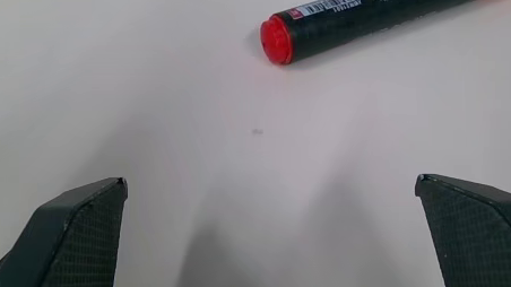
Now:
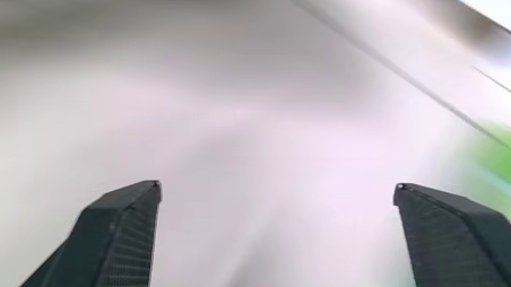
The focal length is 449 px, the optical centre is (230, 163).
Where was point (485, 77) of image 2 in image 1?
out of view
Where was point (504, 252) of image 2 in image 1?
on the gripper
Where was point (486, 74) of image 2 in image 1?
out of view
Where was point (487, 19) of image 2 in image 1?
out of view
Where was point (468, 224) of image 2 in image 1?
on the gripper
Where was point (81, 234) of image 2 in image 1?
on the gripper
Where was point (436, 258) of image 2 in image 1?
on the gripper
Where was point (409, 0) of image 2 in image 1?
out of view
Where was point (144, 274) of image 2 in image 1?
on the gripper
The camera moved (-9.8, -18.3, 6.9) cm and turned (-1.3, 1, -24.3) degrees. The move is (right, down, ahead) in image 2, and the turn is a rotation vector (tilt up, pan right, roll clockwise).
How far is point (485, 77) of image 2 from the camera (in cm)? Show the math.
Match in image 1: out of view, so can't triangulate
Depth by eye: about 26.5 cm
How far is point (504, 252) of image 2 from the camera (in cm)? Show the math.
Match in image 1: it moves with the camera, so can't triangulate
Depth by eye: about 6.7 cm
